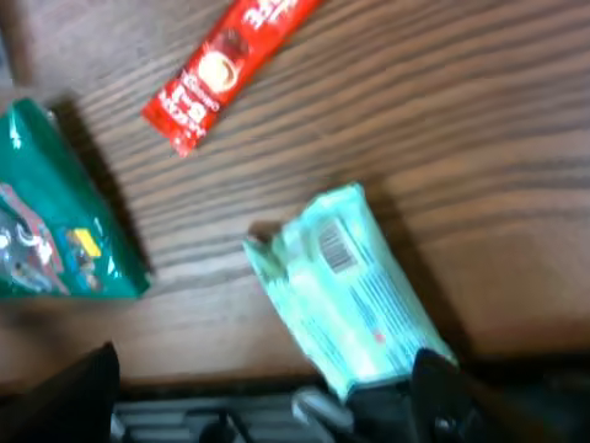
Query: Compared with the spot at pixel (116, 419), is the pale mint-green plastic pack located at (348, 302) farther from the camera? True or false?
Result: False.
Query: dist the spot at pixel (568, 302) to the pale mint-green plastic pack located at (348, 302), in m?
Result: Roughly 0.11 m.
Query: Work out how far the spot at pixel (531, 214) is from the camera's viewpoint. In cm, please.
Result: Roughly 20 cm.
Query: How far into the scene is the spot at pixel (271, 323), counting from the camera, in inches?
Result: Roughly 10 in.
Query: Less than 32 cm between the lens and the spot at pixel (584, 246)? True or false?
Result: True.
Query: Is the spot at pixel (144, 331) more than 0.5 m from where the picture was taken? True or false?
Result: False.
